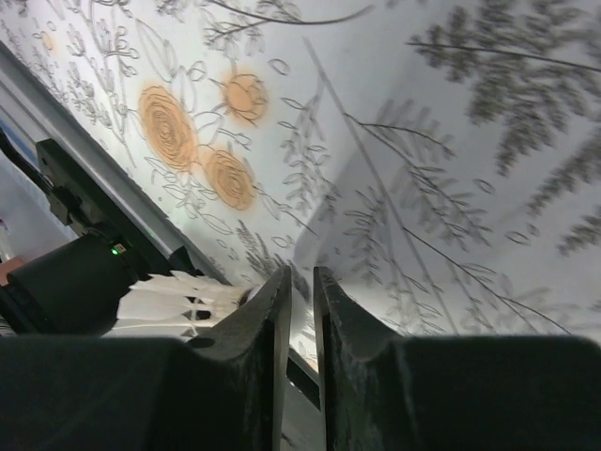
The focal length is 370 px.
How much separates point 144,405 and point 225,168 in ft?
0.429

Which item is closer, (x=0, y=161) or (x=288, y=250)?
(x=288, y=250)

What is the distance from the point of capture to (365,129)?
109mm

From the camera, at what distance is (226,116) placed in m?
0.141

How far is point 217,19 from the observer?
12.2cm

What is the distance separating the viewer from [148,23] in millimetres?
143

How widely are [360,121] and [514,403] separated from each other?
0.091m

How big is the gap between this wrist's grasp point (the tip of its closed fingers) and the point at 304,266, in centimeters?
0.8

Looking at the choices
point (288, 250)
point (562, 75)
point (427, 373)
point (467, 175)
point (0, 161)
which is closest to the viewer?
point (427, 373)

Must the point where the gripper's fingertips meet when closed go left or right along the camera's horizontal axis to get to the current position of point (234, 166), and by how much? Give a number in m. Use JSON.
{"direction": "left", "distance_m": 0.027}

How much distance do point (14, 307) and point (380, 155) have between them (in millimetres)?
209

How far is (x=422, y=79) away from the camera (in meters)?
0.093

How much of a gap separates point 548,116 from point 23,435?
0.102 metres

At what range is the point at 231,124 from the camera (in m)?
0.142

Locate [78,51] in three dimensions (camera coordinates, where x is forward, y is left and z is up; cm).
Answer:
(18.2, 11.3, 8.9)

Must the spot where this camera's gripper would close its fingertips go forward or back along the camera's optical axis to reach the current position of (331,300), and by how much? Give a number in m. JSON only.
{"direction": "back", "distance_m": 0.043}

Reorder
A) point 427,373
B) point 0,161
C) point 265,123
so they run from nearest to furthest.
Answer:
1. point 427,373
2. point 265,123
3. point 0,161

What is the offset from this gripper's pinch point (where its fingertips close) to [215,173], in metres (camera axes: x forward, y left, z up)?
(0.013, 0.037, 0.044)

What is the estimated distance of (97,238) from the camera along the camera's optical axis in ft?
0.765

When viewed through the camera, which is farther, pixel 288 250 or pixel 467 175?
pixel 288 250

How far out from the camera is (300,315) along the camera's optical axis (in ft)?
0.572

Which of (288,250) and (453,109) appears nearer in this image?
(453,109)

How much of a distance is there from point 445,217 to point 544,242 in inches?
1.00

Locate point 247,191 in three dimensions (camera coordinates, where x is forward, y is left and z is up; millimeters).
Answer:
(155, 24, 16)

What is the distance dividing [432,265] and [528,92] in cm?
5.6

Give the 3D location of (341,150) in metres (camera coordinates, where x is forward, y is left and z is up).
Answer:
(0.118, -0.012, 0.025)

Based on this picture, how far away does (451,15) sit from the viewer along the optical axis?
0.083 metres
